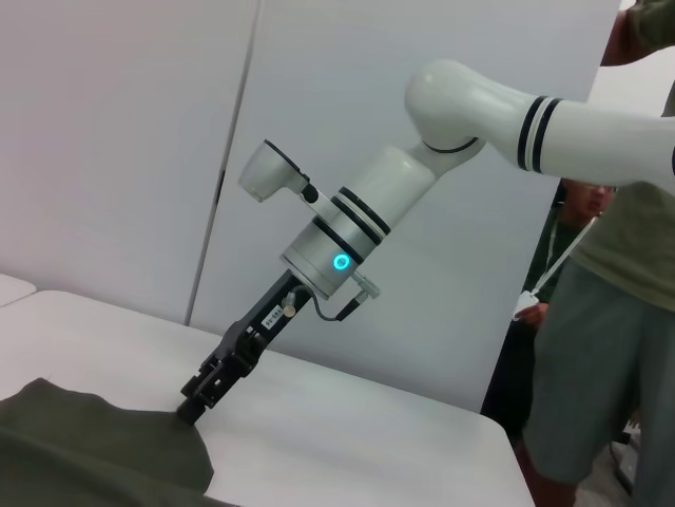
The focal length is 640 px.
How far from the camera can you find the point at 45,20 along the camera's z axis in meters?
0.754

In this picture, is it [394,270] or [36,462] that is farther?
[394,270]

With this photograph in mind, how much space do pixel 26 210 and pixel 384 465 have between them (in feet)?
1.750

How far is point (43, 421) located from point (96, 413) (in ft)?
0.146

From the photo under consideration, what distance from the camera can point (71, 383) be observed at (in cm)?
59.2

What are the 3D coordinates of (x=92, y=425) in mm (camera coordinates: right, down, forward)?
(-195, 138, 533)

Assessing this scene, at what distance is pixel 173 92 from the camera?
76.0 centimetres

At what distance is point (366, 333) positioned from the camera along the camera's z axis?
0.805 metres

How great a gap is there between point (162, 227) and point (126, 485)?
393 millimetres

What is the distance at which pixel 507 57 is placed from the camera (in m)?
0.731

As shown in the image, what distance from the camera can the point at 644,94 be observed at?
211.0cm

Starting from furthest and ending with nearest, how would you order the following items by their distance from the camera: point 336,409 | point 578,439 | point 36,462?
point 578,439, point 336,409, point 36,462

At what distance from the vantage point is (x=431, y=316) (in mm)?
796

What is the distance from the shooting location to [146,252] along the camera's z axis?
0.802 m

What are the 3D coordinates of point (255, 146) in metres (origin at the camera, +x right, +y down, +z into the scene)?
(-0.089, -0.133, 0.768)

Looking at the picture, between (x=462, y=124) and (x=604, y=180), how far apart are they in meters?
0.112

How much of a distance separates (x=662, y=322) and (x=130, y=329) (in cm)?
71.5

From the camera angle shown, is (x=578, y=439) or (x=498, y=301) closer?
(x=498, y=301)

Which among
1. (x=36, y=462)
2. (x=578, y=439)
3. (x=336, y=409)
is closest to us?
(x=36, y=462)

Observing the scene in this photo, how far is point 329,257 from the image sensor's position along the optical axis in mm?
514

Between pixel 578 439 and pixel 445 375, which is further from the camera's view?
pixel 578 439

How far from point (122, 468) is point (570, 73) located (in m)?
0.612

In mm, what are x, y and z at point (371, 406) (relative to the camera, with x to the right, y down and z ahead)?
(47, 167, 724)
